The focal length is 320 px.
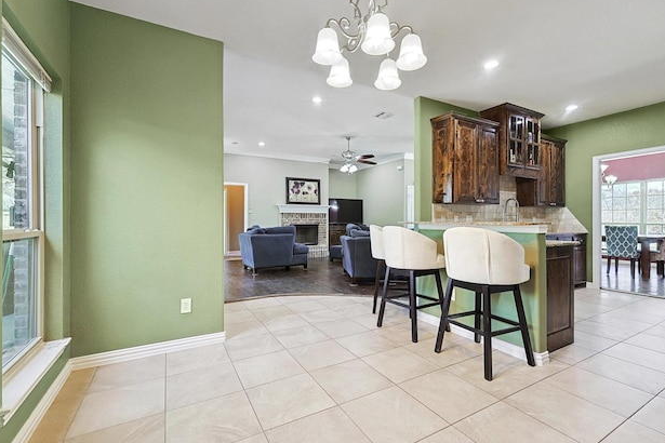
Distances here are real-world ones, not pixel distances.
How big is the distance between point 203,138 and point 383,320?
241 cm

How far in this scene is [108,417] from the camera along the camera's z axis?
66.6 inches

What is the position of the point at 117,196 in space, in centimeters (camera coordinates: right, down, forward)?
(-159, -19, 235)

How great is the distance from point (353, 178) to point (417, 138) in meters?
6.69

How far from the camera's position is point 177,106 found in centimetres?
255

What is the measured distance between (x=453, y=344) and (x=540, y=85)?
3148 millimetres

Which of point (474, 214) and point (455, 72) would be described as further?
point (474, 214)

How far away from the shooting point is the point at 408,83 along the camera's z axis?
3682 mm

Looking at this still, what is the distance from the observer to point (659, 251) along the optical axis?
5434mm

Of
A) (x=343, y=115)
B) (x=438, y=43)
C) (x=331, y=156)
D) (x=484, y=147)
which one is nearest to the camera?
(x=438, y=43)

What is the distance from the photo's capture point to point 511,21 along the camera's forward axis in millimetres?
2484

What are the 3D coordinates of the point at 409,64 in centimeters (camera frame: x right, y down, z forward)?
(50, -102, 205)

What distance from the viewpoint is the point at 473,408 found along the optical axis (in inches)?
68.7

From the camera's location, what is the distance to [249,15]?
2.45 metres

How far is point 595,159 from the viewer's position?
4863 mm

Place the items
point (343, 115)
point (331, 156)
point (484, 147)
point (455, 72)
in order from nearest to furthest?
1. point (455, 72)
2. point (484, 147)
3. point (343, 115)
4. point (331, 156)

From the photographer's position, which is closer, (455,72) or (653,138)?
(455,72)

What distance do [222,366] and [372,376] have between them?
1.07 m

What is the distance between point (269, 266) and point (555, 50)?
5.08 m

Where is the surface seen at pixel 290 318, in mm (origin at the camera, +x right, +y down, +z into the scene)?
(-444, 1022, 3325)

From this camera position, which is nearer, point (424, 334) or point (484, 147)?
point (424, 334)

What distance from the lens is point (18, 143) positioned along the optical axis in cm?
189

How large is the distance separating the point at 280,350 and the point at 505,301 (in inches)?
72.8
